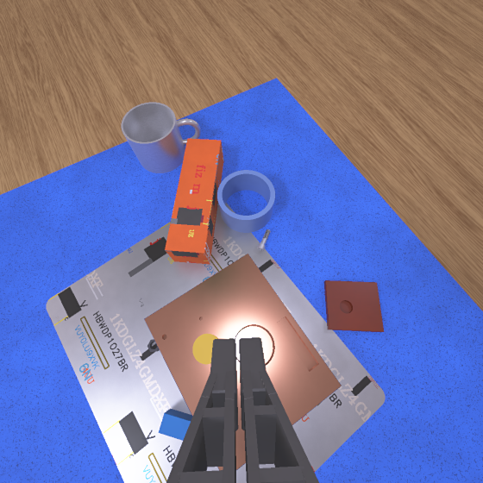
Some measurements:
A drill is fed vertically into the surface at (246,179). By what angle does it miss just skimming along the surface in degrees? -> roughly 0°
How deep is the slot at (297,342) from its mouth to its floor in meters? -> roughly 0.010 meters
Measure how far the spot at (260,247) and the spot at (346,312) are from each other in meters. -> roughly 0.158 meters
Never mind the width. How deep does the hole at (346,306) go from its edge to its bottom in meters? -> roughly 0.006 meters
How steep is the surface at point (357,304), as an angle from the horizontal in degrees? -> roughly 1°
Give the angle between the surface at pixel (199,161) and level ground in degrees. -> roughly 0°
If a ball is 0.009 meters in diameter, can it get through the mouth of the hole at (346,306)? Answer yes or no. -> yes
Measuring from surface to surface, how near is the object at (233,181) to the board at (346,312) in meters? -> roughly 0.130 meters
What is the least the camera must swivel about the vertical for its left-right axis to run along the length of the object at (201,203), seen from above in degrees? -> roughly 85°
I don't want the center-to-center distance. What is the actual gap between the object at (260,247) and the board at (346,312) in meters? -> roughly 0.104 meters
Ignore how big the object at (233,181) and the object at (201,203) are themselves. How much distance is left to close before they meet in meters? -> roughly 0.005 meters
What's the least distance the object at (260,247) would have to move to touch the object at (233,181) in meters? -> roughly 0.009 meters
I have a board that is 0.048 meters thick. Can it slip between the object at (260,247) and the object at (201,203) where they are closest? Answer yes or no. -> yes
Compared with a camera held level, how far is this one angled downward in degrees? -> roughly 68°
